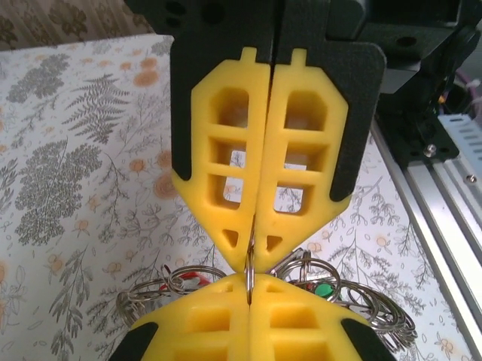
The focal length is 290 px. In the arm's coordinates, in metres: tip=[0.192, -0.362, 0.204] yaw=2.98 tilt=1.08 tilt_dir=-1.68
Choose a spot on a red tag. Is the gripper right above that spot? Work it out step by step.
Red tag: at (190, 280)
Spot straight below the gripper: (269, 350)
Offset right in the image ≈ -0.073 m
Offset up in the image ≈ 0.061 m
Image right, in the arm's axes = (cos(yaw), sin(yaw)) = (cos(2.98), sin(2.98)) = (-0.987, 0.161)
Image up, in the arm's axes = (-sin(yaw), cos(yaw)) = (-0.161, -0.987)
Move = offset right × image right + offset up × image up = -0.073 × (-0.987, 0.161) + 0.061 × (-0.161, -0.987) = (0.062, -0.072) m
Goal = tip + move = (0.192, -0.362) + (0.062, -0.072) = (0.254, -0.434) m
Distance to move = √(0.062² + (-0.072)²) = 0.095 m
Lined up (within 0.02 m)? 0.095 ≥ 0.02, so no
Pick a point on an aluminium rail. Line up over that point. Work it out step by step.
Aluminium rail: at (444, 203)
Spot straight below the gripper: (269, 350)
Offset right in the image ≈ 0.194 m
Offset up in the image ≈ 0.134 m
Image right, in the arm's axes = (cos(yaw), sin(yaw)) = (cos(2.98), sin(2.98)) = (-0.987, 0.161)
Image up, in the arm's axes = (-sin(yaw), cos(yaw)) = (-0.161, -0.987)
Move = offset right × image right + offset up × image up = 0.194 × (-0.987, 0.161) + 0.134 × (-0.161, -0.987) = (-0.213, -0.101) m
Goal = tip + move = (0.192, -0.362) + (-0.213, -0.101) = (-0.021, -0.463) m
Distance to move = √((-0.213)² + (-0.101)²) = 0.236 m
Lined up already (within 0.02 m)? 0.236 ≥ 0.02, so no
